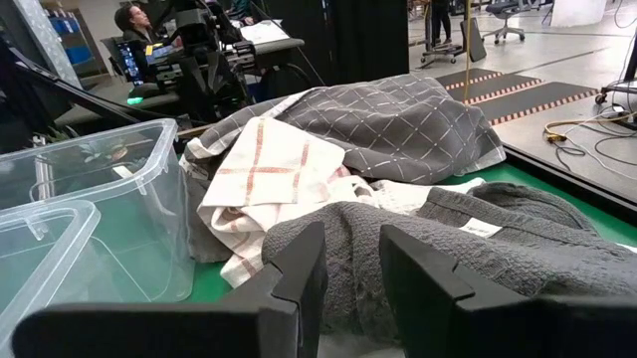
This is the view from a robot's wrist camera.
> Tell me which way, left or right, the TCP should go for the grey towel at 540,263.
Right, that's it.
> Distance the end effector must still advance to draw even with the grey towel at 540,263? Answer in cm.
About 1.7 centimeters.
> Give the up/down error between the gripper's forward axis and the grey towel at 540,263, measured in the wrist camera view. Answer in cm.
The grey towel at 540,263 is 2.4 centimeters down.
